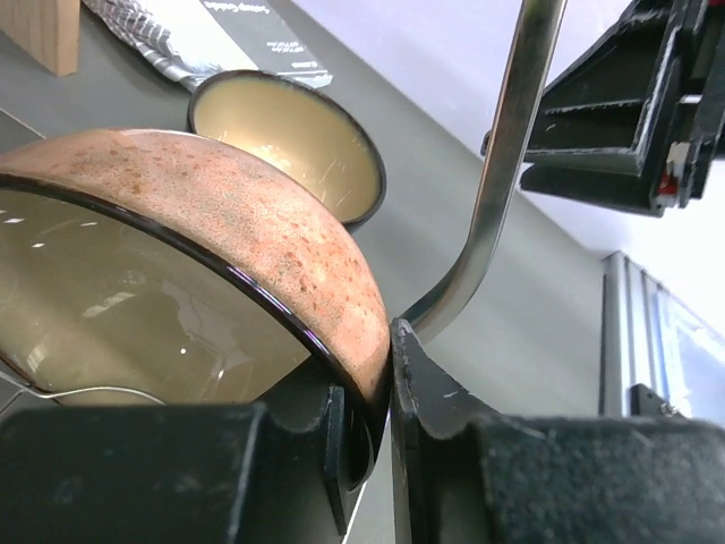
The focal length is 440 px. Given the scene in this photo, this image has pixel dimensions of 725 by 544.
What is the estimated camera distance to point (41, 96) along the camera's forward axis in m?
0.267

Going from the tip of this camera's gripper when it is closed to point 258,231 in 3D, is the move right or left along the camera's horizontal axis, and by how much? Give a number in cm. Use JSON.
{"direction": "left", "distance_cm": 2.3}

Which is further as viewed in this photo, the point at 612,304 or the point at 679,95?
the point at 612,304

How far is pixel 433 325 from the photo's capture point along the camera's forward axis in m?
0.170

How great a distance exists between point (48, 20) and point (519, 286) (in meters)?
0.402

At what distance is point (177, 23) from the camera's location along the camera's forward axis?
324 mm

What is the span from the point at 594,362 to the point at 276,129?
35.0 cm

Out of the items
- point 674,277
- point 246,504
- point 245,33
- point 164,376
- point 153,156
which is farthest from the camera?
point 674,277

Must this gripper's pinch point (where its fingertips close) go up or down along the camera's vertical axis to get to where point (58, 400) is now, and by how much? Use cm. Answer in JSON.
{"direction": "down", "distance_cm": 2.5}

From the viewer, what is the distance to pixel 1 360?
0.452ft

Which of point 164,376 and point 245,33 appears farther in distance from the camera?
point 245,33

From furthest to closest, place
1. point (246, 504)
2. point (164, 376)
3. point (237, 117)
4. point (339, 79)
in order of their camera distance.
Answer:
point (339, 79) → point (237, 117) → point (164, 376) → point (246, 504)

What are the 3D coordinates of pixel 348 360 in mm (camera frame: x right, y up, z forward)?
(-4, -18, 92)

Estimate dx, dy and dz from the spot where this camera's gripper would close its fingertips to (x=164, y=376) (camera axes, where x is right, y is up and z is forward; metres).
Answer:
(-0.076, -0.019, 0.013)

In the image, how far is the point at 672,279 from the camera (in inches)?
22.38

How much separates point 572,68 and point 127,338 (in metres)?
0.224

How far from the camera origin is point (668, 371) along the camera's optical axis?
1.542ft

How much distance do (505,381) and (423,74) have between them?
1.207 feet

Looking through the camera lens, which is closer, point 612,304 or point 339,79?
point 339,79

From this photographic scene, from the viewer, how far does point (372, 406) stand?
0.098 m

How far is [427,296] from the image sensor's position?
172mm

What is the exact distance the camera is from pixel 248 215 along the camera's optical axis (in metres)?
0.089

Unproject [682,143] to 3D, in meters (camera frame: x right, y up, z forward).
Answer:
(0.137, 0.056, 0.190)

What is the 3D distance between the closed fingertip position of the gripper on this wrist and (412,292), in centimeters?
19.5

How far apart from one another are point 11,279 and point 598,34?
0.512 metres

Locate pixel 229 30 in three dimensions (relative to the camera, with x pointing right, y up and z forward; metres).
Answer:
(-0.121, 0.211, 0.382)

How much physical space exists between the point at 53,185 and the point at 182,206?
23 millimetres
